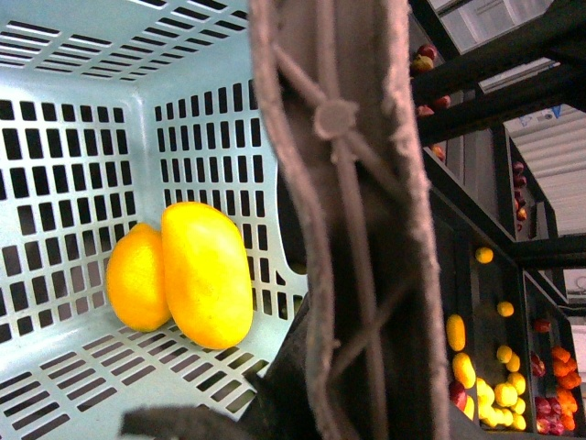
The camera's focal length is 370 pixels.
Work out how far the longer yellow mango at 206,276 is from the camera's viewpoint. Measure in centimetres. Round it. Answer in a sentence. The depth of the longer yellow mango at 206,276 is 26cm.
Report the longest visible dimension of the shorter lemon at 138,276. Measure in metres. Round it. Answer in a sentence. The actual length of the shorter lemon at 138,276 is close to 0.08m.
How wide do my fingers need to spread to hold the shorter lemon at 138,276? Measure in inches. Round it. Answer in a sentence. The width of the shorter lemon at 138,276 is 2in.
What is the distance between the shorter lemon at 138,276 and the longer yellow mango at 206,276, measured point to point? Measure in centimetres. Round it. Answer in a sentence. The direct distance between the shorter lemon at 138,276 and the longer yellow mango at 206,276 works out to 5cm.
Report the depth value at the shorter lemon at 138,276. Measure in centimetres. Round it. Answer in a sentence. The depth of the shorter lemon at 138,276 is 27cm.
